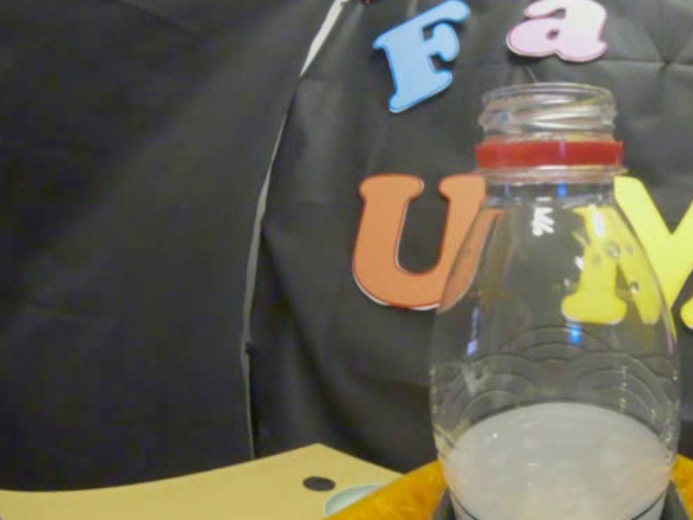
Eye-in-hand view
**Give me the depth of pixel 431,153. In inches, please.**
37.5

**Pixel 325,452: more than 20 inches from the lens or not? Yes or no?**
yes

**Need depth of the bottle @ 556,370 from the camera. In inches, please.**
3.2

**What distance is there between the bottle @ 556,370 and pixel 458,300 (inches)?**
1.2

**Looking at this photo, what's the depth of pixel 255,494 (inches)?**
25.3

